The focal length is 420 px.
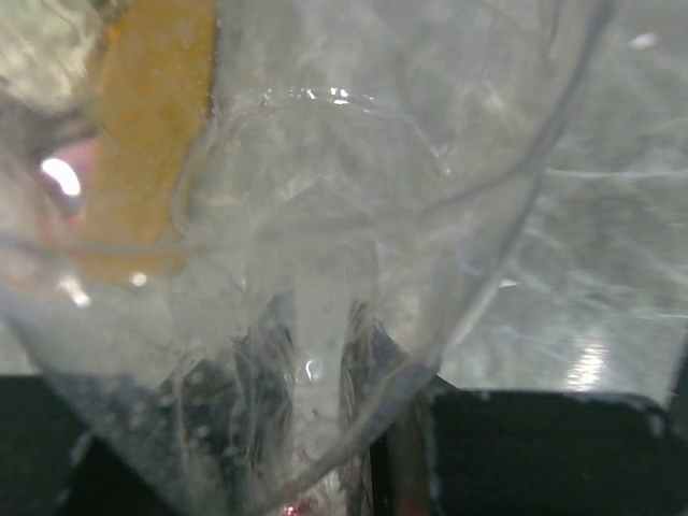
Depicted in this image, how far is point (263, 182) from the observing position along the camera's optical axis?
36.1 cm

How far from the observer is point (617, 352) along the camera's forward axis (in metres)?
0.267

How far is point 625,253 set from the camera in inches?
10.54

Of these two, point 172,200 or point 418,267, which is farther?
point 172,200

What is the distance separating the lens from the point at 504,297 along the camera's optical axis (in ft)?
0.954

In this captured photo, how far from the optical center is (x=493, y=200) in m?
0.300

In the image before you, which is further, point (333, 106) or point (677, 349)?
point (333, 106)

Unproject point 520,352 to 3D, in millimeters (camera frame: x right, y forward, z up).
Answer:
(122, 286, -62)

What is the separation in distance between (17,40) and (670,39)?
422mm

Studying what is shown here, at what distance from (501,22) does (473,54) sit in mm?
28

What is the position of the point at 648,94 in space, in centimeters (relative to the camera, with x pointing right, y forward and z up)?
(19.6, 26.6, 10.7)

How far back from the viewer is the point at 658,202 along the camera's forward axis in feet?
0.860

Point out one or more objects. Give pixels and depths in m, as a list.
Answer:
- bottle (323, 247): 0.338 m

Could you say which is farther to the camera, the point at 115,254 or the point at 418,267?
the point at 115,254

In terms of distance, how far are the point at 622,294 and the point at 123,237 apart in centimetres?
37.4

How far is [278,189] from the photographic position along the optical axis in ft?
1.170

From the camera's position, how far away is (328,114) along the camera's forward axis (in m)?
0.339
